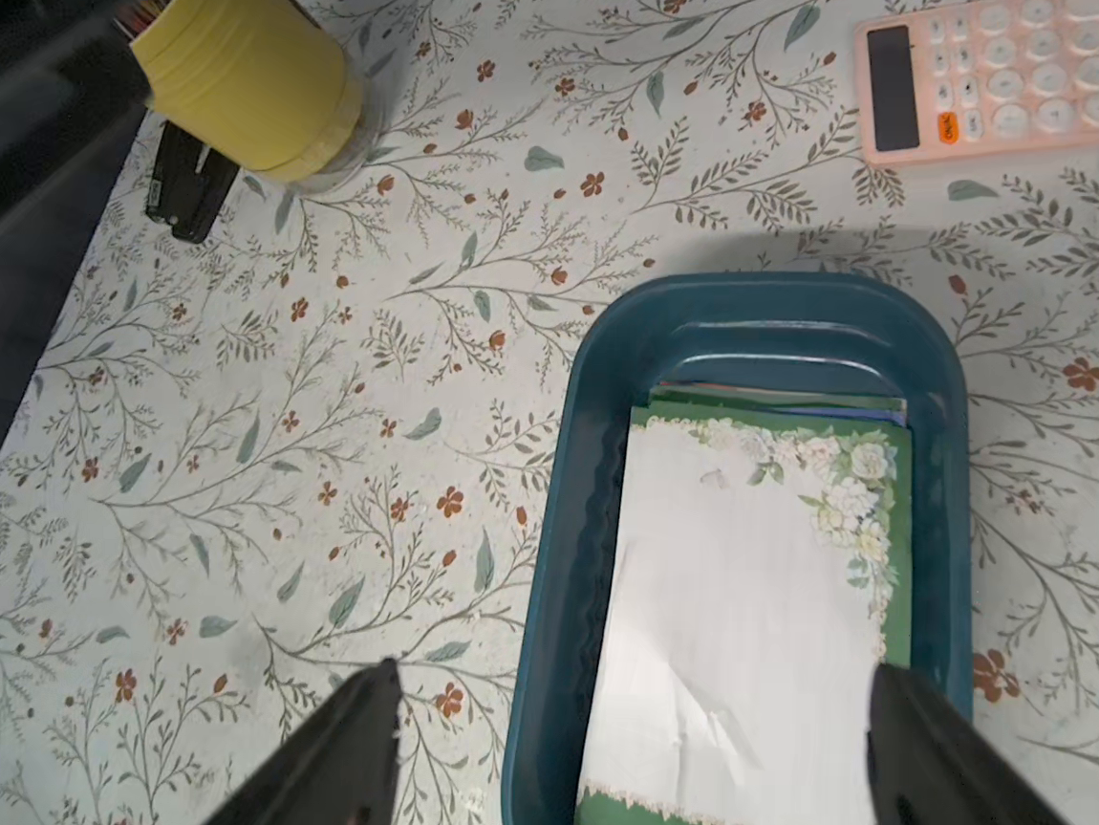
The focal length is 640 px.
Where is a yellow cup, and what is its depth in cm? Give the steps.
Location: (250, 75)
Edges: (177, 124), (297, 8)
Size in the image = √((297 - 177)² + (124 - 8)²) = 167 px
Actual size ≈ 10.2 cm
Distance = focal length × actual size / size in the image = 640 × 10.2 / 167 = 39.1 cm
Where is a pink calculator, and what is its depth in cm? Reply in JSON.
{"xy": [1041, 68], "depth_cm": 32.0}
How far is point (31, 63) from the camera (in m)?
0.089
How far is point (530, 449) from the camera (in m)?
0.367
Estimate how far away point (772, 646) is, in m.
0.279
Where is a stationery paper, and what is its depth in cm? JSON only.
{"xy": [760, 581], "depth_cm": 29.0}
